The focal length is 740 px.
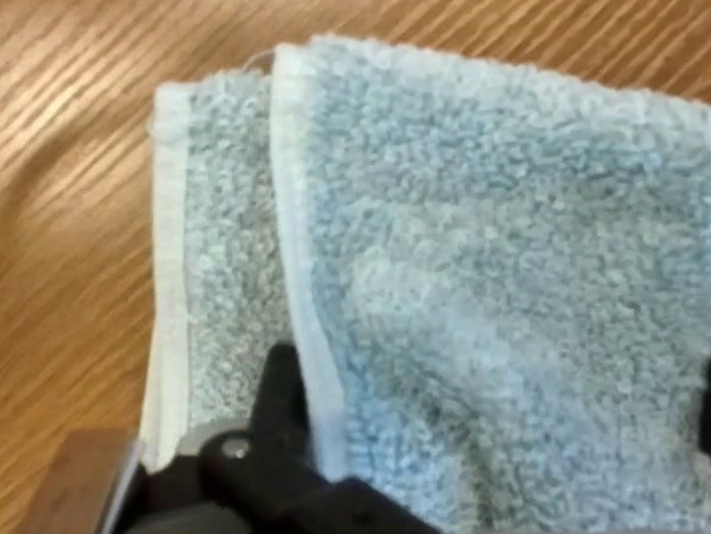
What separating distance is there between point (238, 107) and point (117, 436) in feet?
0.224

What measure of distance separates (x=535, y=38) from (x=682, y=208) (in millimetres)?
44

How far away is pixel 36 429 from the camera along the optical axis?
17.4 cm

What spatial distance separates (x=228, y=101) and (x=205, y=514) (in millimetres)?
82

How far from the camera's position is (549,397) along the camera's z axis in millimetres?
145

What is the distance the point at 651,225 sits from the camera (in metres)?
0.142

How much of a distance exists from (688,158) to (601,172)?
16mm

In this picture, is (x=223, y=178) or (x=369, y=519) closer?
(x=369, y=519)

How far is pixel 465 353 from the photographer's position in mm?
144

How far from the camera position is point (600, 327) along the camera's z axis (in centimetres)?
14.5

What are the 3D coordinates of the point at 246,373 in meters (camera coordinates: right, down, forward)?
(-0.023, 0.022, 0.153)

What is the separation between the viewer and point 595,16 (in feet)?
0.478

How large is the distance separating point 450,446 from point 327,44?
0.269 feet

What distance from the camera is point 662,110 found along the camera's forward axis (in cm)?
13.8

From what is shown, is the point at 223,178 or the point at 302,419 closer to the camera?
the point at 302,419

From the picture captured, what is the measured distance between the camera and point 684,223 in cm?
14.1

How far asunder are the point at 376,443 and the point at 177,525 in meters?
0.052

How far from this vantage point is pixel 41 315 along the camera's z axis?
16.8 cm

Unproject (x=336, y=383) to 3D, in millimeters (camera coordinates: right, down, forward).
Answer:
(-4, 23, 143)

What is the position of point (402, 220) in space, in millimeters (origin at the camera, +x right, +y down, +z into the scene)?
(9, -9, 147)

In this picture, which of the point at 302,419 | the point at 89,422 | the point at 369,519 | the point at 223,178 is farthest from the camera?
the point at 89,422

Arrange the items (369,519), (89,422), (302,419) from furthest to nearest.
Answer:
(89,422) > (302,419) > (369,519)

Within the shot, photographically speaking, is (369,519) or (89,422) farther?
(89,422)
